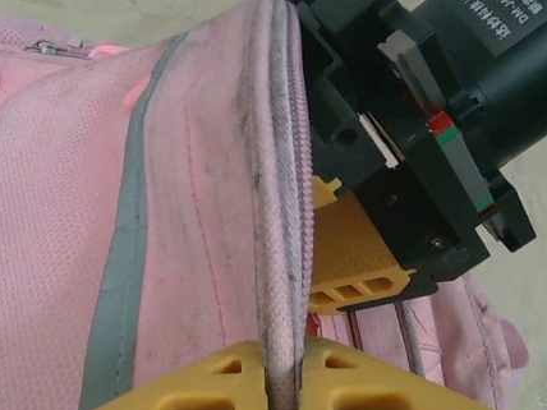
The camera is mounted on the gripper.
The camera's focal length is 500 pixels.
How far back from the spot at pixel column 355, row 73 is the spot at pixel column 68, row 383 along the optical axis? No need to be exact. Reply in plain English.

Roughly 5 centimetres farther from the camera.

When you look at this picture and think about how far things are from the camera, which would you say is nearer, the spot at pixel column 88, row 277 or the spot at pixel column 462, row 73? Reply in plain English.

The spot at pixel column 462, row 73 is closest.

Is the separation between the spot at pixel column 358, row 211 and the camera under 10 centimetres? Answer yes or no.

no

